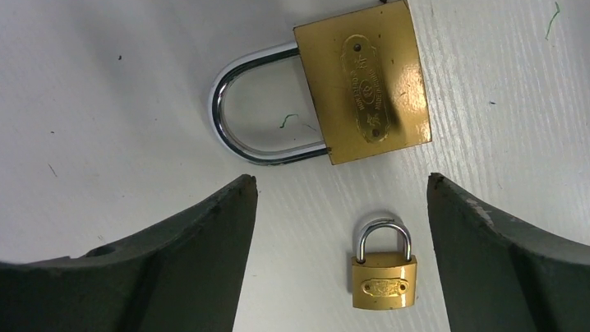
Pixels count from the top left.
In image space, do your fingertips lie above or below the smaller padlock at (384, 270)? above
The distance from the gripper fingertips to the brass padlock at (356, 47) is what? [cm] 5.7
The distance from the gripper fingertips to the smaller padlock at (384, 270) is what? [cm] 7.8
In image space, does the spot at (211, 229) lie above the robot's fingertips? no
